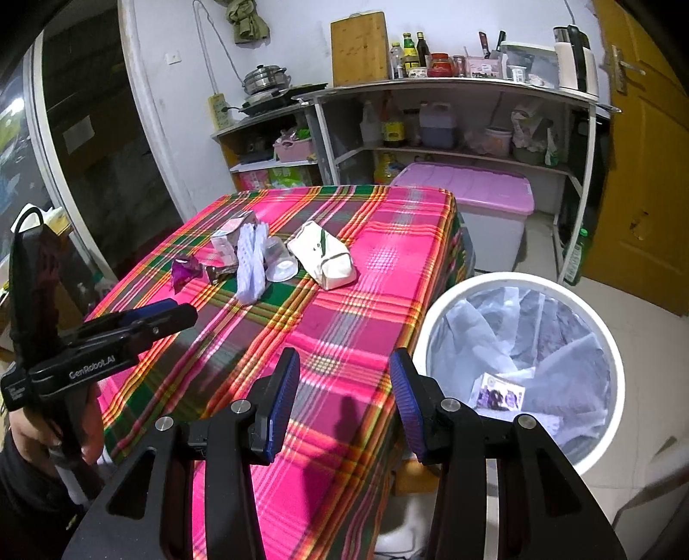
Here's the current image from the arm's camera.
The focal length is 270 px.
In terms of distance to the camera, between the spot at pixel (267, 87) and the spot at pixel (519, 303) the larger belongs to the spot at pixel (267, 87).
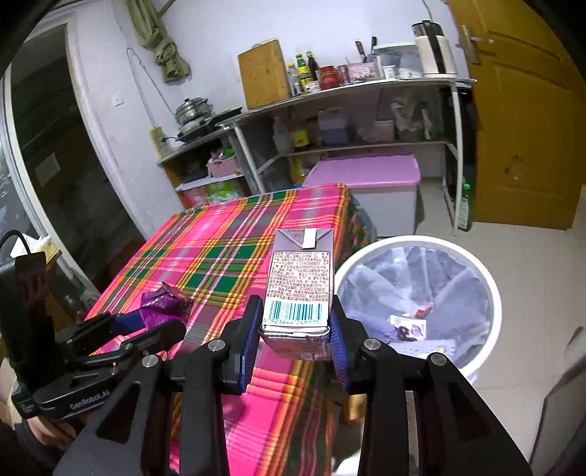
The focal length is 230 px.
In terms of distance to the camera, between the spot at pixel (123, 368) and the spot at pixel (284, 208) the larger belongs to the spot at pixel (284, 208).
